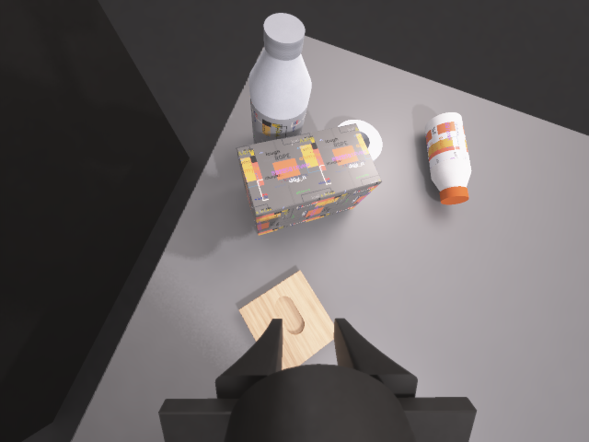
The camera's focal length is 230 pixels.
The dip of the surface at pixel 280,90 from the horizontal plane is 62 deg.
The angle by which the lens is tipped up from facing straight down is 18 deg.
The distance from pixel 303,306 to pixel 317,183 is 133mm.
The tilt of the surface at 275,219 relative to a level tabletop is 90 deg.
